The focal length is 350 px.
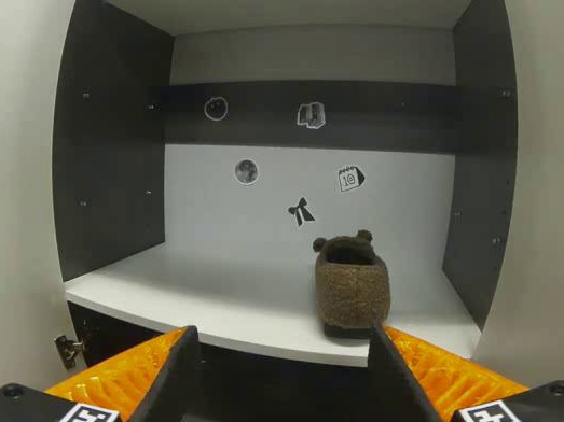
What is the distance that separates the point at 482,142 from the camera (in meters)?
0.36

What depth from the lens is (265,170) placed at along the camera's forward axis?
0.58m

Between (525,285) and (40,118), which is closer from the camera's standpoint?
(525,285)

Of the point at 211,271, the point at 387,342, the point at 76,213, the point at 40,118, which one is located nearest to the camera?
the point at 387,342

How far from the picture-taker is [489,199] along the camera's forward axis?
0.34 metres

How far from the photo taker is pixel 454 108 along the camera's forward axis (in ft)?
1.56

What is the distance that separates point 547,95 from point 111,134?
20.85 inches

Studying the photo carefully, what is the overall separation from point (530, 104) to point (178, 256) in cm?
55.5

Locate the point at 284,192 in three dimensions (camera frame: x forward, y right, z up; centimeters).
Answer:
(57.8, 0.4, 3.6)

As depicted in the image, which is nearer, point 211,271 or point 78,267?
point 78,267

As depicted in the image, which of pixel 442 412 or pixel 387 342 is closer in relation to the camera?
pixel 442 412

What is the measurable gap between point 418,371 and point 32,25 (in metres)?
0.48

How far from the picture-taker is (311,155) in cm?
55.5

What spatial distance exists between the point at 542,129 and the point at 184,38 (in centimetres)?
61.1

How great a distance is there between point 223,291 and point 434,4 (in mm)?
539

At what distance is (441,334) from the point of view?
1.049 feet

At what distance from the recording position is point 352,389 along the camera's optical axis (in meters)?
0.47

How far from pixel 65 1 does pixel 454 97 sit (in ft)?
1.95

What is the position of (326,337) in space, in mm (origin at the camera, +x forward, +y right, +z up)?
(329, 45, -148)

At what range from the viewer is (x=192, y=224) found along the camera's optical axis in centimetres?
63.1

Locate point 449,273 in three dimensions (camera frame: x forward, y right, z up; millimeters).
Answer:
(483, 259, -115)

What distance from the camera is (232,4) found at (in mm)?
419

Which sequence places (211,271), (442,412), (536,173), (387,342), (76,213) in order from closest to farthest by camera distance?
1. (442,412)
2. (387,342)
3. (536,173)
4. (76,213)
5. (211,271)
